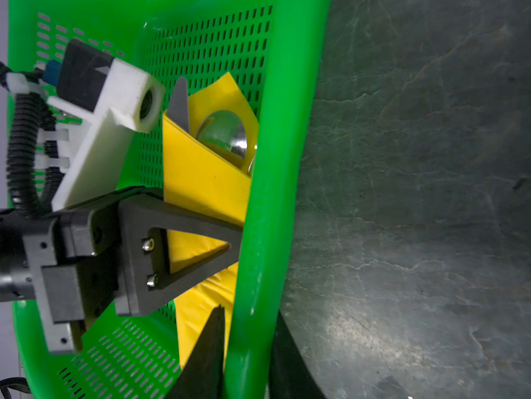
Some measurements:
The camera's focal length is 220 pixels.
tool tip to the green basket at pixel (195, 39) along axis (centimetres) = 17.5
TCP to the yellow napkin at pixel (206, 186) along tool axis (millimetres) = 66
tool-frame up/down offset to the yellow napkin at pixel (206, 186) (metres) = up: 0.027
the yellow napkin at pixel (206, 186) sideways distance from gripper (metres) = left: 0.022
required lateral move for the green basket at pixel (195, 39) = left
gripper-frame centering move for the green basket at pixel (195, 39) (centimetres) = left: 4.1 / up: 11.1
